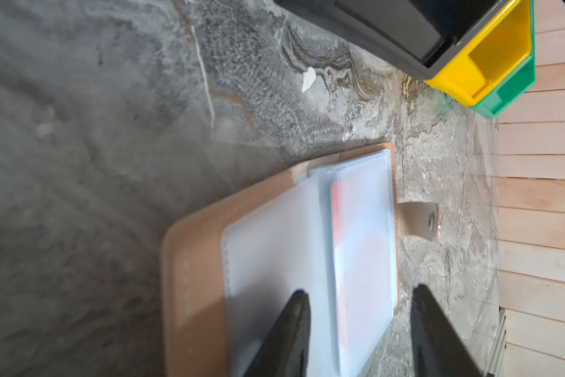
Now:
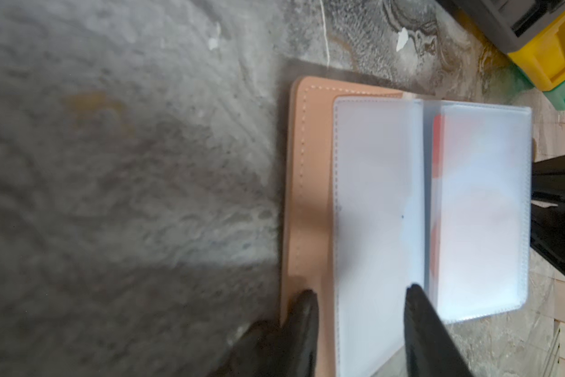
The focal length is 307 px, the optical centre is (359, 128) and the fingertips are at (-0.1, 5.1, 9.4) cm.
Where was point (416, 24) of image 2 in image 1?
[326, 61]
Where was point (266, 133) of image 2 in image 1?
[129, 213]
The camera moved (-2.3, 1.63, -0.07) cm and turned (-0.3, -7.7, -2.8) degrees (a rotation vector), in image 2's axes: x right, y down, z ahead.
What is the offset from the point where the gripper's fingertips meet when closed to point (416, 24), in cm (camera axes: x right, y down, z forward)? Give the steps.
Match in image 1: (326, 61)
Lens distortion: small
With the camera's turn undone = (326, 61) rotated by (0.3, 7.7, 2.8) degrees = (371, 59)
Shift in x = 371 - 416 = -45 px
Pixels from centre = 371 - 359 = 12 px
Depth = (focal length * move right - pixels from centre * move ahead) / shift = (307 * (-2.3) - 12 * (-0.07)) / (-45) = (-706.1 - (-0.84)) / (-45) = -705.26 / (-45) = 15.7 cm
Right of the camera: about 3.0 cm
Down from the camera: about -5.0 cm
Offset = (right, down, depth) - fingertips = (3.0, -5.0, 15.7) - (-0.1, 5.1, 9.4) = (3.1, -10.1, 6.3) cm
Between the fingers? no
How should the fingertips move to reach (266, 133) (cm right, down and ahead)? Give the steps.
Match in image 1: (129, 213)
Lens distortion: small
With the camera's turn undone = (129, 213) rotated by (0.3, 7.7, 2.8) degrees = (185, 195)
Shift in x = 185 - 266 = -81 px
Pixels from centre = 185 - 359 = -174 px
Depth = (focal length * move right - pixels from centre * move ahead) / shift = (307 * (-2.3) - (-174) * (-0.07)) / (-81) = (-706.1 - 12.18) / (-81) = -718.28 / (-81) = 8.9 cm
Right of the camera = (x - centre x) * depth / focal length = (266 - 359) * 8.9 / 307 = -2.7 cm
Down from the camera = (y - centre y) * depth / focal length = (133 - 128) * 8.9 / 307 = 0.1 cm
Offset = (right, down, depth) - fingertips = (-2.7, 0.1, 8.9) - (-0.1, 5.1, 9.4) = (-2.6, -5.0, -0.5) cm
Between the fingers? no
